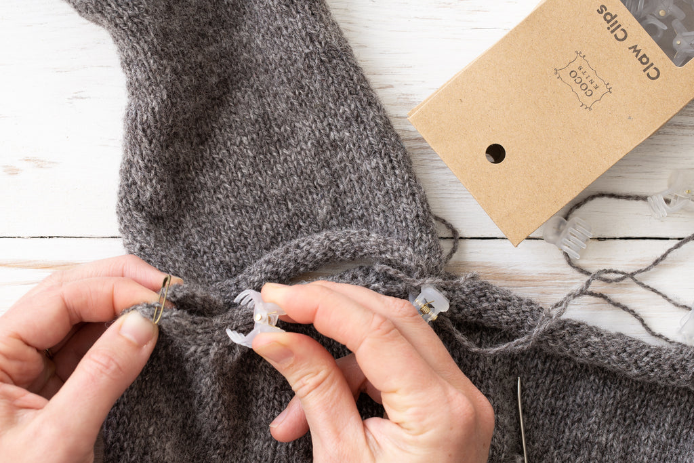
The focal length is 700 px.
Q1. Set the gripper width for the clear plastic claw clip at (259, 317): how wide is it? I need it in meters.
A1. 0.021 m

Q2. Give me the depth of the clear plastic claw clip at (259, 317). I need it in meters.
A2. 0.291 m

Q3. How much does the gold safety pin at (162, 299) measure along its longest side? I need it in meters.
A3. 0.022 m

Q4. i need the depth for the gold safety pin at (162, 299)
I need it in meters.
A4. 0.306 m

